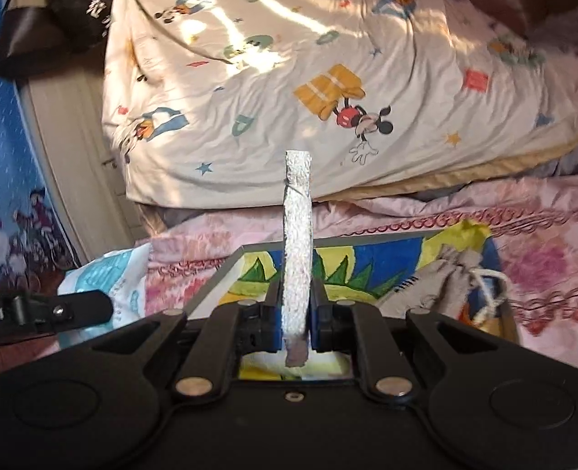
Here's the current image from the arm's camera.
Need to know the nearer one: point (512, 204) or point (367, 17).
Point (512, 204), by the look of it.
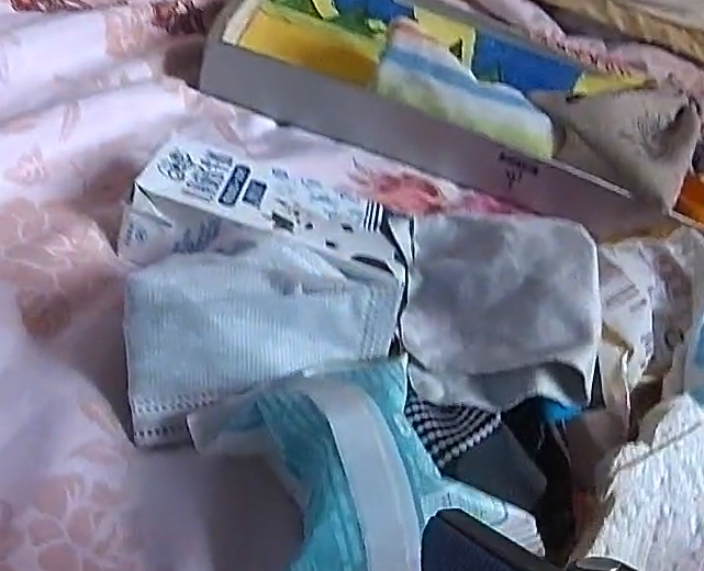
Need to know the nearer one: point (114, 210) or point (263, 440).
Point (263, 440), by the look of it.
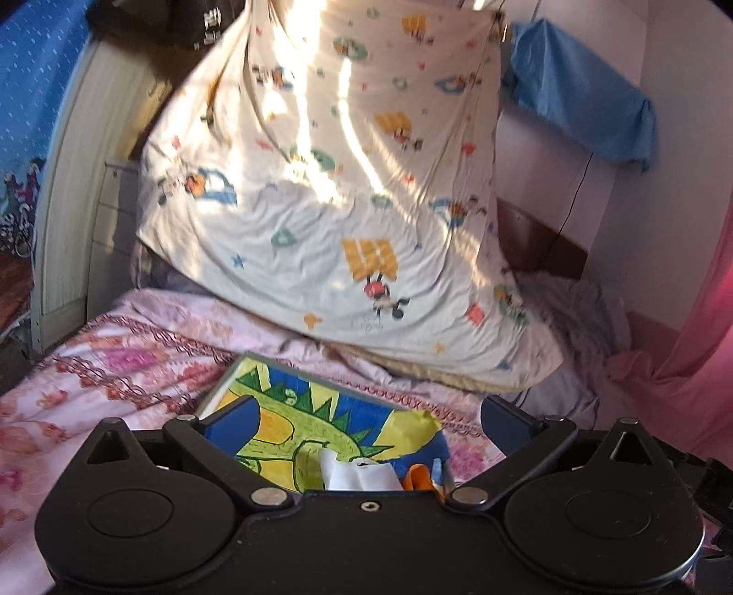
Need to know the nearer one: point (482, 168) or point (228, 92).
Point (228, 92), by the look of it.
